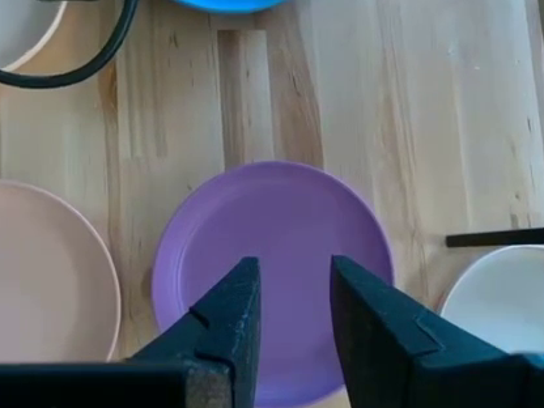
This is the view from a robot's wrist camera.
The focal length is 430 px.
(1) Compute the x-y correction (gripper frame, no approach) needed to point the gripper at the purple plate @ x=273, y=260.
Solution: right by 0.003 meters, down by 0.118 meters
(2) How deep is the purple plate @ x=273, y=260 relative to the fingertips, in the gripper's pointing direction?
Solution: 0.225 meters
